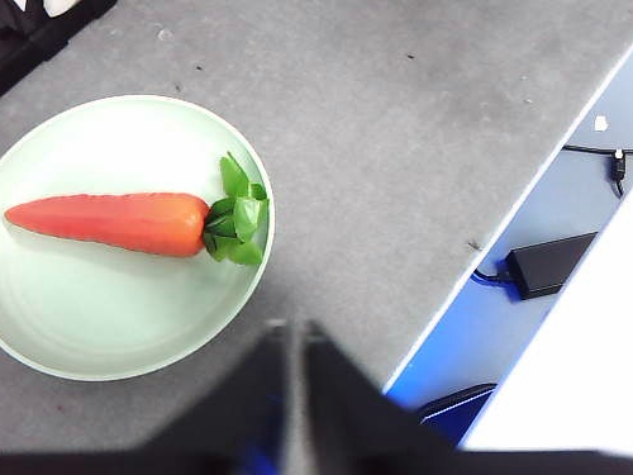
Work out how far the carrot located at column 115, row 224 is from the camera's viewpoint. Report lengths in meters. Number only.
0.358
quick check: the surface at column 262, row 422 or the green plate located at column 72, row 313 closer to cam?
surface at column 262, row 422
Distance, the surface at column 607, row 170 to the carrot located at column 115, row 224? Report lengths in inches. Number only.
41.3
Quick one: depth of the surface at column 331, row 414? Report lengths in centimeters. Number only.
8.9
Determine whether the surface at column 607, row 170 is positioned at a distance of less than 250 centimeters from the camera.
Yes
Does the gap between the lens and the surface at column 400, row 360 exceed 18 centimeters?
Yes
